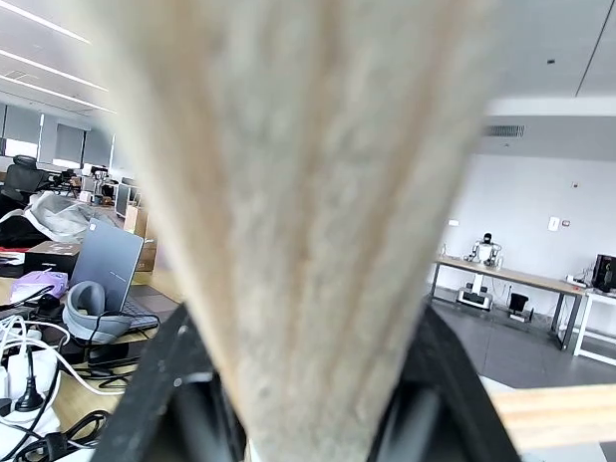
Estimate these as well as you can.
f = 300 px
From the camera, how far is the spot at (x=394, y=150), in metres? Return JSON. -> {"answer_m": 0.043}
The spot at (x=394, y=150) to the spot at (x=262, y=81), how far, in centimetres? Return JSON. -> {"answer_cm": 2.1}
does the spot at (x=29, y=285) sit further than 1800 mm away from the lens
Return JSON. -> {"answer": false}
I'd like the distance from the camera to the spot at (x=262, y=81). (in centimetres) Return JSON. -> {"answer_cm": 4.1}
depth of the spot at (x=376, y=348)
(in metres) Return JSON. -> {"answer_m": 0.053}
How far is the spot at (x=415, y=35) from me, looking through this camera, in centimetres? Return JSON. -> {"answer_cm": 4.0}
